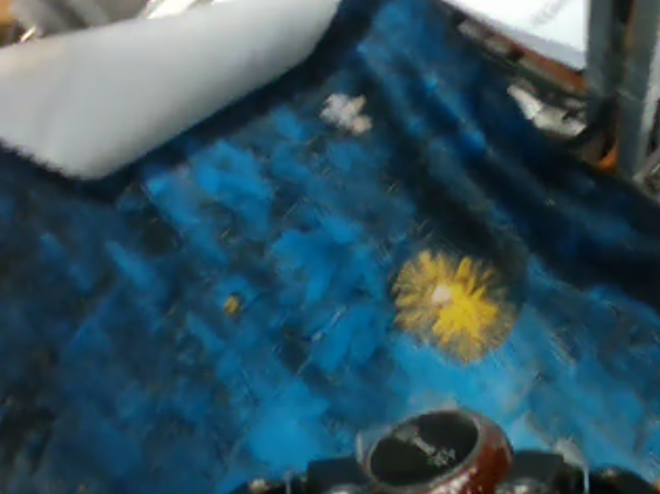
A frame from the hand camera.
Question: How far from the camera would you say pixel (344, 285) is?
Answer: 463 mm

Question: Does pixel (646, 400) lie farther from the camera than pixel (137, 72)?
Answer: nope

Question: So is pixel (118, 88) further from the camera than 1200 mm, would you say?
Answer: nope

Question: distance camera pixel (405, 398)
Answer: 440 mm

